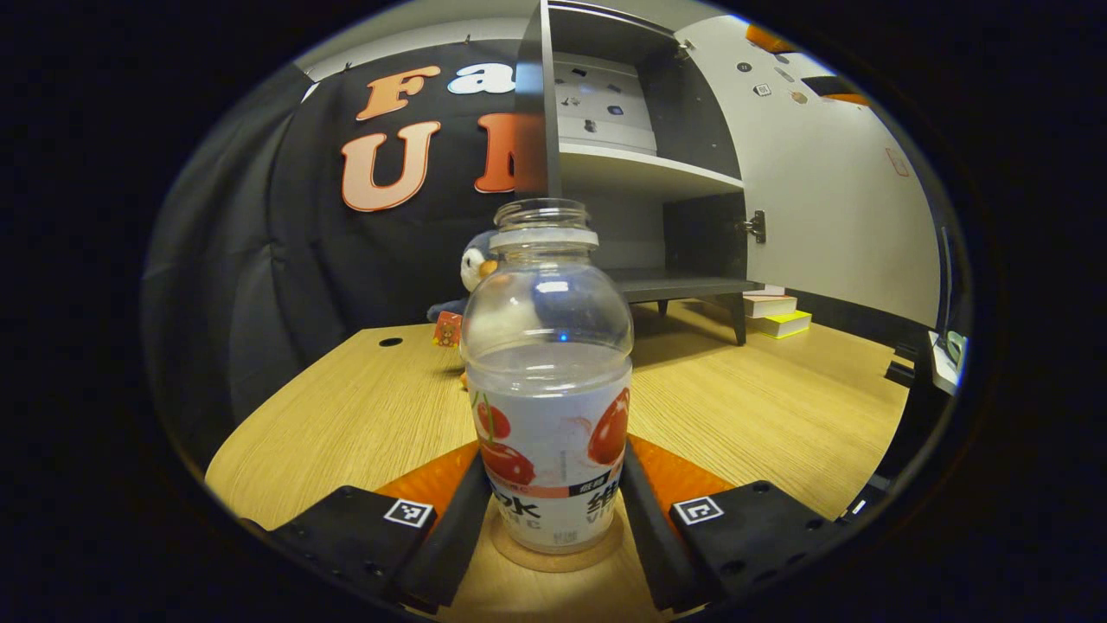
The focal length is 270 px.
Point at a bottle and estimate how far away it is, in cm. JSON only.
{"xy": [548, 388], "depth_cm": 8.1}
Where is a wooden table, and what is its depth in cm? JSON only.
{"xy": [345, 424], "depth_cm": 23.8}
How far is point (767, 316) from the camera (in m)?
0.454
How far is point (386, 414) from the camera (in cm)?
27.4
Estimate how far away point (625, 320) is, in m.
0.097
